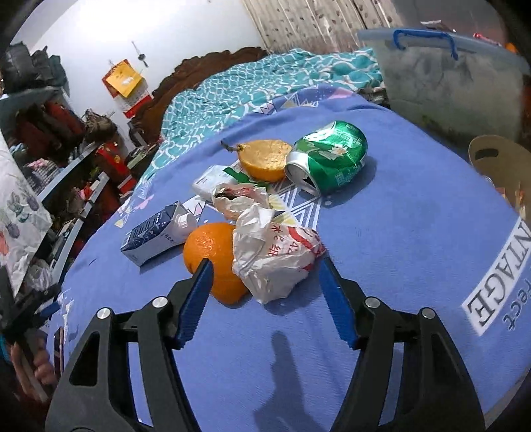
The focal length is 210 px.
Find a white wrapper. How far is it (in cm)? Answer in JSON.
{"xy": [273, 255], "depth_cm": 13.8}
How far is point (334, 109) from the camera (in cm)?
39.9
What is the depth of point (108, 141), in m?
1.650
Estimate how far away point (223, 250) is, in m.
0.178
